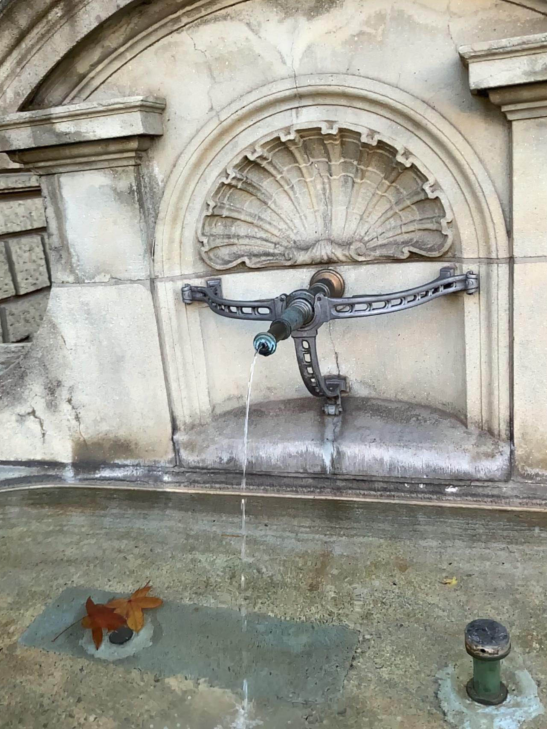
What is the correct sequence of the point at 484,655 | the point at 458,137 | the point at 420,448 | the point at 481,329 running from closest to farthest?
the point at 484,655
the point at 458,137
the point at 481,329
the point at 420,448

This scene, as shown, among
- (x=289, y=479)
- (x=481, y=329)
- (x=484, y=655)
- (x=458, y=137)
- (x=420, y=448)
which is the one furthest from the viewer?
(x=289, y=479)

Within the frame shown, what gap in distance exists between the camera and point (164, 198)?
176cm

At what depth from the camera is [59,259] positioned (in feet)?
6.20

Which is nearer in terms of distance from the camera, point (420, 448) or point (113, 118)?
point (113, 118)

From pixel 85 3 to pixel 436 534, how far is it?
1559mm

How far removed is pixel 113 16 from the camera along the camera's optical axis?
62.3 inches

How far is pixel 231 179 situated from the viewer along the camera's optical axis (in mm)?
1745

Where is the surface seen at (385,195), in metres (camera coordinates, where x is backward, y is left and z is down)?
(-1.69, -0.28, -0.42)

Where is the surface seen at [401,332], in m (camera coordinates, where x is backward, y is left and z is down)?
(-1.79, -0.34, -0.08)

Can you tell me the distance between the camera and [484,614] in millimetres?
1533

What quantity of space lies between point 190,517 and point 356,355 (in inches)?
27.1

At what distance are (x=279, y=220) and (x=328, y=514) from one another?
821 millimetres

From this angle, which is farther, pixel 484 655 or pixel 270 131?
pixel 270 131

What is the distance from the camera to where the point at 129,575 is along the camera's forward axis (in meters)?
2.03

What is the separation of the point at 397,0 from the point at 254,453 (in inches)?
46.0

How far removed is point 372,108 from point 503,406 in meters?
0.77

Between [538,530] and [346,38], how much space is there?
128 cm

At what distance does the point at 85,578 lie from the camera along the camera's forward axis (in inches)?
80.8

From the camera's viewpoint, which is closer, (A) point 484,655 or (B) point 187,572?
(A) point 484,655

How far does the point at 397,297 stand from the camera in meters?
1.56

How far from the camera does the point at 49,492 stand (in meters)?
2.13

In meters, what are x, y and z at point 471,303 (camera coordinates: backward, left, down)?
(-1.64, -0.48, -0.15)
